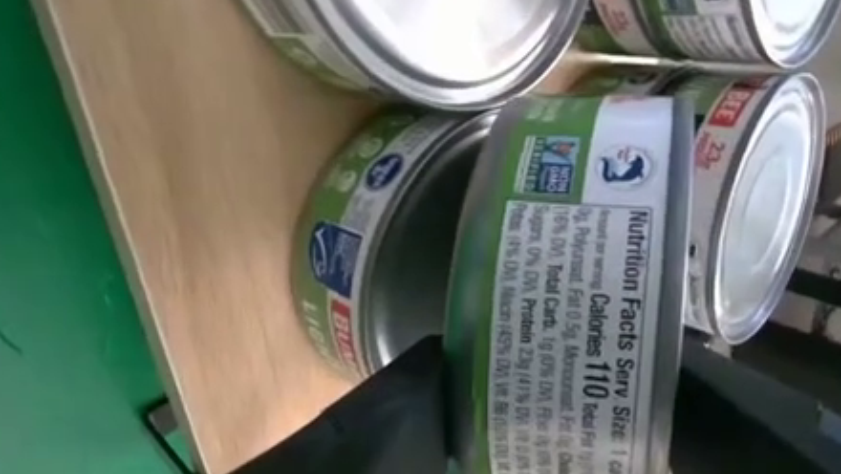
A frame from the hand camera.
Which way should the wrist camera pan, right or left, to bring the green-labelled tin located at (578, 253) to the middle of the image?

right

Would turning the camera to the right make the green-labelled tin located at (578, 253) drift toward the edge of the frame?

no

